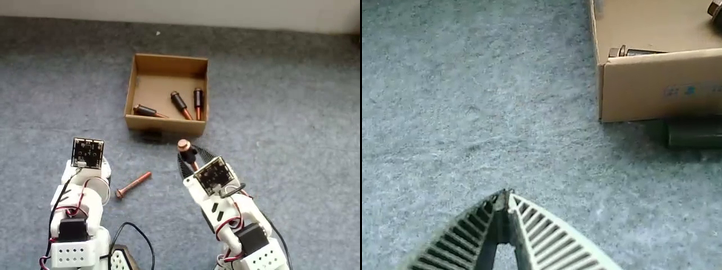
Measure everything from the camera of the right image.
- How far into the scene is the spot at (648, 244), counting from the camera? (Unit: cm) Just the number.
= 17.0
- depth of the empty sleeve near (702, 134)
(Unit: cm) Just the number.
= 18.4
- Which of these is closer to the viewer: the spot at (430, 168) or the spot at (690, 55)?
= spot at (690, 55)
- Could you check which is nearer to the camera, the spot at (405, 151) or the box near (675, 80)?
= box near (675, 80)
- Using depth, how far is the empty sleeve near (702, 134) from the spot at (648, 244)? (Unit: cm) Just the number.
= 6.6
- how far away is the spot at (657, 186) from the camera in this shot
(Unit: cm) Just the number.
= 18.6
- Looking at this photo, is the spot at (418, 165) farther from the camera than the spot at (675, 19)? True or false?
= False.
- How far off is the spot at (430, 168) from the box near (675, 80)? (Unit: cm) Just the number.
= 15.5
